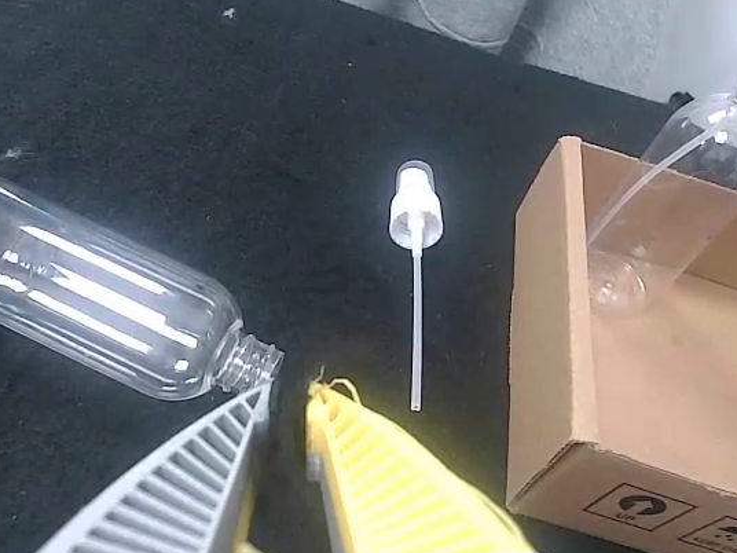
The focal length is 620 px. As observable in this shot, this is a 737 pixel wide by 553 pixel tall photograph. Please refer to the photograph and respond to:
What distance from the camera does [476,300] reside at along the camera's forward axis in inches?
10.41

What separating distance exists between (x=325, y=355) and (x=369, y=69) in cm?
19.5

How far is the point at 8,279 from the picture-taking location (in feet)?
0.632

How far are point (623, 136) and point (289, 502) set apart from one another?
294mm

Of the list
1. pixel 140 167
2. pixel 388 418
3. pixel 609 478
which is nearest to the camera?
pixel 609 478

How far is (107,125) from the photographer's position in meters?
0.279

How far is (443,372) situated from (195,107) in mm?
175

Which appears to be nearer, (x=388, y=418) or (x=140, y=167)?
(x=388, y=418)

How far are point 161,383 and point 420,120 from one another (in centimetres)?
20.7

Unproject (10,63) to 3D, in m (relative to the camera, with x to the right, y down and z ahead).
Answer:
(-0.169, -0.100, 0.291)

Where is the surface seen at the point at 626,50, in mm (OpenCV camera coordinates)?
(220, -193, 550)

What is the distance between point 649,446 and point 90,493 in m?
0.196

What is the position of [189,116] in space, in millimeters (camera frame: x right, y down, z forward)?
(-86, -76, 297)

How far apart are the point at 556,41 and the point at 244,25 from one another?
0.342m

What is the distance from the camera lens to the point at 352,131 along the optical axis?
31.9cm

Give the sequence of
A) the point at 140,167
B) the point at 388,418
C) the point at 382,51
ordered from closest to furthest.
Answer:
the point at 388,418 → the point at 140,167 → the point at 382,51

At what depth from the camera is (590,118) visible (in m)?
0.380

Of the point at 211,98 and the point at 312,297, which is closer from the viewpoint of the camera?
the point at 312,297

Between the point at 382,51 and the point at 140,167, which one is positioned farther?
the point at 382,51

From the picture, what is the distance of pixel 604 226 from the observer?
277 millimetres

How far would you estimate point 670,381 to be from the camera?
26.4 cm

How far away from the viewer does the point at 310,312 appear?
0.789ft

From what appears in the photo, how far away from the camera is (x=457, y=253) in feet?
0.917
